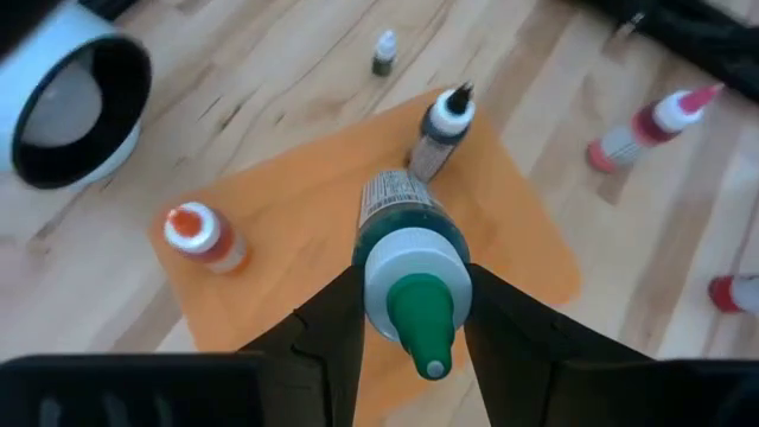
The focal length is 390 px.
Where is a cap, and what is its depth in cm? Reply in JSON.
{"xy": [420, 301], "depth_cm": 8.6}
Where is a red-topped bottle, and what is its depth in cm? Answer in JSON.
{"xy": [657, 123], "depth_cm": 31.2}
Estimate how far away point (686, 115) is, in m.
0.296
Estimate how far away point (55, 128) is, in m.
0.220
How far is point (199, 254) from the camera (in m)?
0.229
